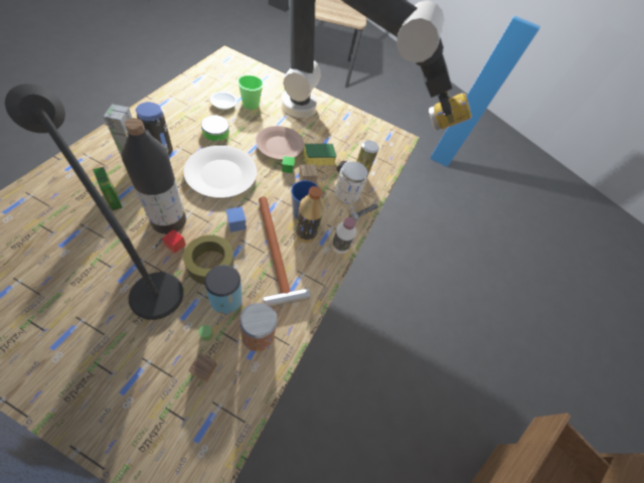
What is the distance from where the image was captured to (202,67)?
1255 mm

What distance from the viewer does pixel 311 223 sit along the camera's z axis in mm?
843

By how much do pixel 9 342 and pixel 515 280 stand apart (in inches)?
83.22

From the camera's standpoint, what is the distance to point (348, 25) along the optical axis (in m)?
2.243

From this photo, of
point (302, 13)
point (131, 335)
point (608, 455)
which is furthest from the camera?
point (608, 455)

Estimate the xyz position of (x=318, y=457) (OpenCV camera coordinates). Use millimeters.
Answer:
(-13, 827, 1283)

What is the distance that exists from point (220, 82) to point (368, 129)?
1.869 feet

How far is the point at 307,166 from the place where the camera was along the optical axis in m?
1.011

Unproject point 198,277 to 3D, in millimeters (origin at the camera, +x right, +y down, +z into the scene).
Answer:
(-285, 83, 775)

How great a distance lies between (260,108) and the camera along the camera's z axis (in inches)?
46.76

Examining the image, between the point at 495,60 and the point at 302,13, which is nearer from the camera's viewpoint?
the point at 302,13

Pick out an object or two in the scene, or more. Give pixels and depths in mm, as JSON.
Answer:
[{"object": "cube", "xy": [174, 242], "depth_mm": 814}, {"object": "bottle", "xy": [310, 215], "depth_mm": 815}]

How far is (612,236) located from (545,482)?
73.49 inches

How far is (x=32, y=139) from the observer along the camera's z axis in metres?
1.852

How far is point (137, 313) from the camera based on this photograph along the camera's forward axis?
72.9 cm

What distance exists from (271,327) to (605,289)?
7.218 ft

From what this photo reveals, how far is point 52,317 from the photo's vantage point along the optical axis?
711mm

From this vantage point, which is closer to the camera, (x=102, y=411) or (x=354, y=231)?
(x=102, y=411)
